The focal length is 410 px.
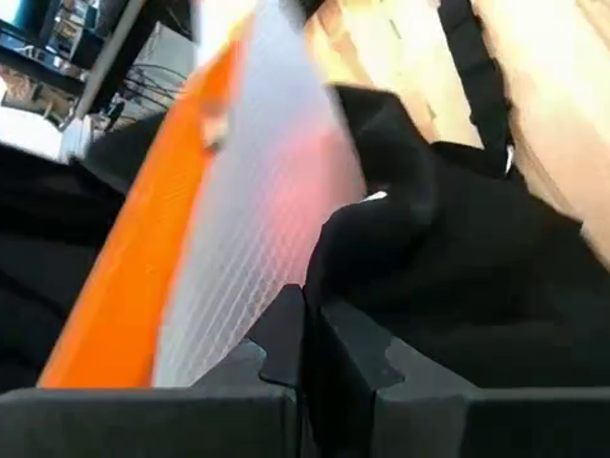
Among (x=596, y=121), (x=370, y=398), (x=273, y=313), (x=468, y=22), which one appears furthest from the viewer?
(x=468, y=22)

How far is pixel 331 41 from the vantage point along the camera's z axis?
55.2 centimetres

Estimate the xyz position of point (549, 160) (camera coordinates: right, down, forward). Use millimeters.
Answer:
(179, -50, 317)

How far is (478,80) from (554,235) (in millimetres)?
163

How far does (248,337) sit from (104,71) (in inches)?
42.86

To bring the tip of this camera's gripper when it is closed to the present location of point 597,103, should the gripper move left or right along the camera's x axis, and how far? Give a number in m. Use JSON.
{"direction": "right", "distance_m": 0.204}

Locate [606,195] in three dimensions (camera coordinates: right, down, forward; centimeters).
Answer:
(19.8, -2.2, 28.6)

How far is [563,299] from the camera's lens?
0.259 metres

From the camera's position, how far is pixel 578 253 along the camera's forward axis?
28.1 centimetres

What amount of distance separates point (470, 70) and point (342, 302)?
0.359m

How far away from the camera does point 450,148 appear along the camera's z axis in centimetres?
37.3

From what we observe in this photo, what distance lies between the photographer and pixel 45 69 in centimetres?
99.0

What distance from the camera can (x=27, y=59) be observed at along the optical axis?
37.87 inches

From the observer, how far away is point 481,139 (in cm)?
36.1

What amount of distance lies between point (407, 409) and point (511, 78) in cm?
37.4

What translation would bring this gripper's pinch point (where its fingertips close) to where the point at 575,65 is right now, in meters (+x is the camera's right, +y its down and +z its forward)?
(0.200, -0.142, 0.213)

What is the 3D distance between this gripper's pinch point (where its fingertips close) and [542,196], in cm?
27.0

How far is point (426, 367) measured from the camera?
0.065m

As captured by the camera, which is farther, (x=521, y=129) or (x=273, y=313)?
(x=521, y=129)

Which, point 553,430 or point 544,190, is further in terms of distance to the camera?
point 544,190

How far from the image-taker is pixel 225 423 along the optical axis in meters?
0.034

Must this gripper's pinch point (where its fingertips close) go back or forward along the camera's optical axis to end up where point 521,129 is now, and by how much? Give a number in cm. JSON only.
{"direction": "forward", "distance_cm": 22.9}

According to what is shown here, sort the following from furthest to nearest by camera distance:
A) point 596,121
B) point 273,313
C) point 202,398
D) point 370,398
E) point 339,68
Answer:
point 339,68
point 596,121
point 273,313
point 370,398
point 202,398

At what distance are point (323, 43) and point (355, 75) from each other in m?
0.098

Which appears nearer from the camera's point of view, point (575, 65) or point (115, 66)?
point (575, 65)

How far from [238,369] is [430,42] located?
44.5 cm

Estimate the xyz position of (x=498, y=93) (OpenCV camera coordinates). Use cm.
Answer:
(16.1, -11.3, 35.7)
